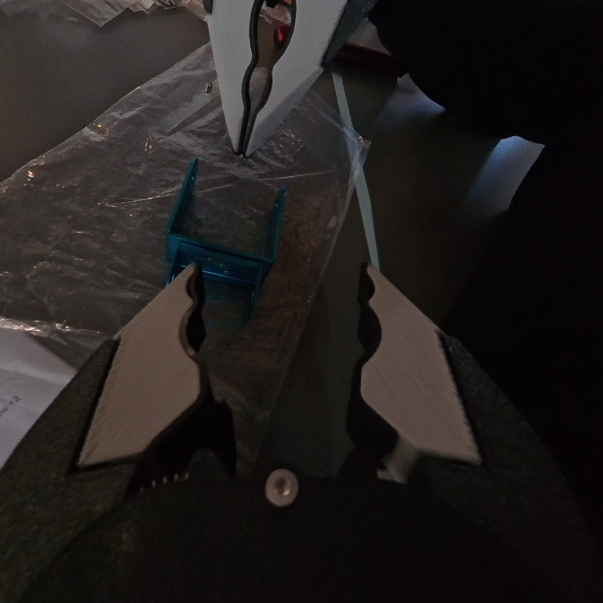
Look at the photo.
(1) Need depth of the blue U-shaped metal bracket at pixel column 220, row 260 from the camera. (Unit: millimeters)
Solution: 152 mm
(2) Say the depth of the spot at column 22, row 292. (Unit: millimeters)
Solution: 130 mm
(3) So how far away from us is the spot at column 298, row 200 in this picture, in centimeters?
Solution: 21.7 cm
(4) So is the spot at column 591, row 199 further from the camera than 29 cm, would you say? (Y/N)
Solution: N
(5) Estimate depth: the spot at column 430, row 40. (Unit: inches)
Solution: 9.9 in
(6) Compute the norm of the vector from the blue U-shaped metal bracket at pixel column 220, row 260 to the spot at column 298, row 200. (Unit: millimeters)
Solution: 93 mm
